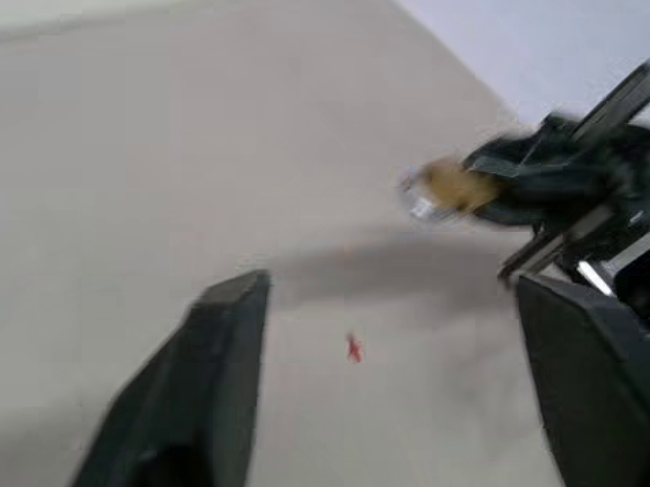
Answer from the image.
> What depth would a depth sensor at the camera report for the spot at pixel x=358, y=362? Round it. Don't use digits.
Twenty-five centimetres.
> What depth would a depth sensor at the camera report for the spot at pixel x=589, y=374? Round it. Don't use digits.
Seven centimetres.
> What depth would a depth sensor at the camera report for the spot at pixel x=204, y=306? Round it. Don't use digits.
Eight centimetres.
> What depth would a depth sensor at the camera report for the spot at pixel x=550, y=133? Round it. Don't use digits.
Twenty-one centimetres.
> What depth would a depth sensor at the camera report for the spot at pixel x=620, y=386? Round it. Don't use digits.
Seven centimetres.
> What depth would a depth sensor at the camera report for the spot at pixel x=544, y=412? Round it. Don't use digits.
Nine centimetres.
